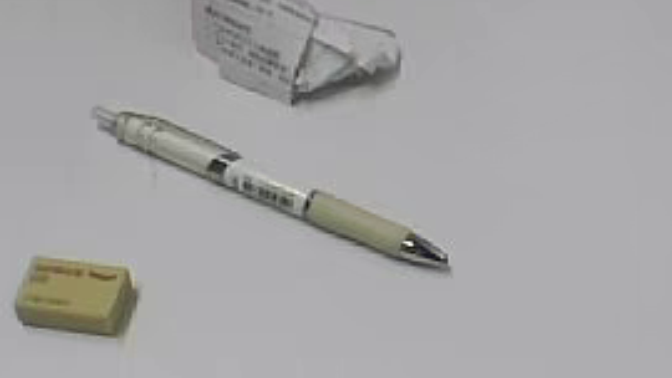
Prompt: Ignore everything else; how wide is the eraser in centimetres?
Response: 2.2 centimetres.

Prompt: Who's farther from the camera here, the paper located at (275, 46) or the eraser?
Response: The paper.

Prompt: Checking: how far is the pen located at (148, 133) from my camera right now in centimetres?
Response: 44.7 centimetres.

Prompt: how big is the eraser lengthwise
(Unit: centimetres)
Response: 3.5 centimetres.

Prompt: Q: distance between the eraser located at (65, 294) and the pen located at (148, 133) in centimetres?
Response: 7.8 centimetres.

